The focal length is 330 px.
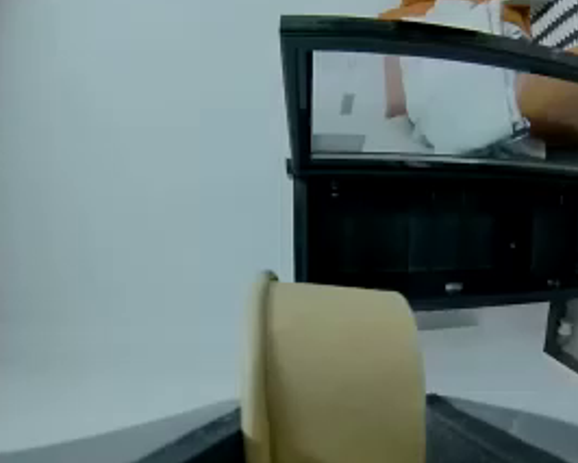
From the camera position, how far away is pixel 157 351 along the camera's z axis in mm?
1174

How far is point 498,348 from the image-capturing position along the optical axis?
40.10 inches

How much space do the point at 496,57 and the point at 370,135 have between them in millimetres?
298

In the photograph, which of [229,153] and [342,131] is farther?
[229,153]

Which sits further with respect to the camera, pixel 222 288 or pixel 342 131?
pixel 222 288

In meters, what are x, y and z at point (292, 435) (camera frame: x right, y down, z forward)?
(0.000, 0.060, 0.087)

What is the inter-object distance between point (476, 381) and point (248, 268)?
0.892 metres

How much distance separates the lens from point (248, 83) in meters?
1.106

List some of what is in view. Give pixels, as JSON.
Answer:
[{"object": "container", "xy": [333, 444]}]

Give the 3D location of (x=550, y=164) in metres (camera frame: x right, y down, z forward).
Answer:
(0.676, -0.186, 0.688)

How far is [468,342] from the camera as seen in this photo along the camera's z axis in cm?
103.0

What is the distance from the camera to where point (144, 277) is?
1166 mm

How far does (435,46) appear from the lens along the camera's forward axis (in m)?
0.391

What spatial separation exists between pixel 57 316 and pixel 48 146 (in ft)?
2.187

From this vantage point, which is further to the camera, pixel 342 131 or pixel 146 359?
pixel 146 359

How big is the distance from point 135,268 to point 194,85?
2.235ft

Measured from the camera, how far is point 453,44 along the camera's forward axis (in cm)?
38.2

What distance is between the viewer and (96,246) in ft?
3.859
